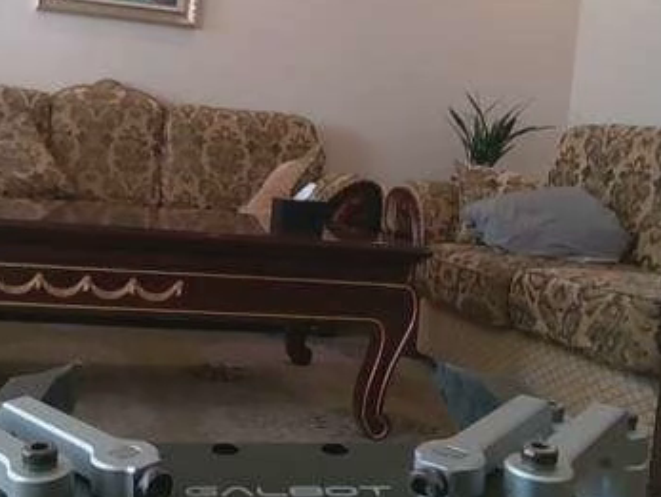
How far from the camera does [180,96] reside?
3.749 meters

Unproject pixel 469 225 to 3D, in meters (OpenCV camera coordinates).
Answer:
(0.474, -0.083, 2.694)

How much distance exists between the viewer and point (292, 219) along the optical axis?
2034 millimetres

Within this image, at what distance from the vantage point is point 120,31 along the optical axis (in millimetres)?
3613

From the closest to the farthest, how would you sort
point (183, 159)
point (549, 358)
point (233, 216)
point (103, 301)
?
point (103, 301) → point (549, 358) → point (233, 216) → point (183, 159)

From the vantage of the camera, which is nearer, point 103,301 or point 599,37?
point 103,301

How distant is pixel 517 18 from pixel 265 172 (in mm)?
1796

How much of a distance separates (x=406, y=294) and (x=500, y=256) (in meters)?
0.589

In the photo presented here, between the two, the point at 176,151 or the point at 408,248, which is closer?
the point at 408,248

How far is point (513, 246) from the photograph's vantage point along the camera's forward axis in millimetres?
2488

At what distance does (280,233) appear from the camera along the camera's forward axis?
2002 millimetres

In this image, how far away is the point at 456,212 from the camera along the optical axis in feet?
9.414

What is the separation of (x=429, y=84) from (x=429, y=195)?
1.504 m

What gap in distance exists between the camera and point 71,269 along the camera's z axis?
168.7 cm

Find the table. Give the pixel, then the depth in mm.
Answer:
[44,261], 1665 mm

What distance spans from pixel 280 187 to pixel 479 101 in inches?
62.01

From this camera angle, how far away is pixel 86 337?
266.8 centimetres

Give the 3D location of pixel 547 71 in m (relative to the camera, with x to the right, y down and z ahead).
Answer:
(1.218, -1.013, 4.394)
